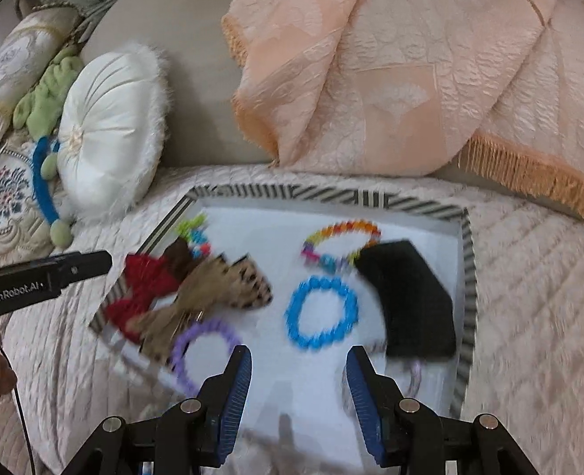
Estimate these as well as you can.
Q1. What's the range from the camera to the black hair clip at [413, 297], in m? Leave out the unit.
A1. 0.161

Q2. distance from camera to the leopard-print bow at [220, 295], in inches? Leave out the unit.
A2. 8.1

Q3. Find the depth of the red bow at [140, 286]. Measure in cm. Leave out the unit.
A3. 25.5

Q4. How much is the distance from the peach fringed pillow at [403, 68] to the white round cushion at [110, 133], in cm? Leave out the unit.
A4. 43.7

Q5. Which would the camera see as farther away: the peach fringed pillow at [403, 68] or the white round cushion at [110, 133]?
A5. white round cushion

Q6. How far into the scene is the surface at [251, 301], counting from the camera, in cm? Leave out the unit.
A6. 22.6

